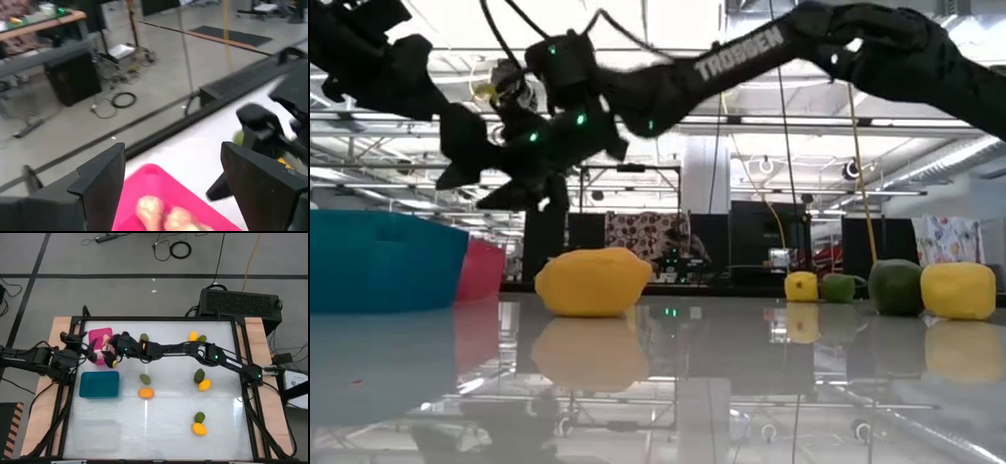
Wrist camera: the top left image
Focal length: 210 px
Distance from the fingertips to the bulbs at pixel (177, 219): 19.2 cm.
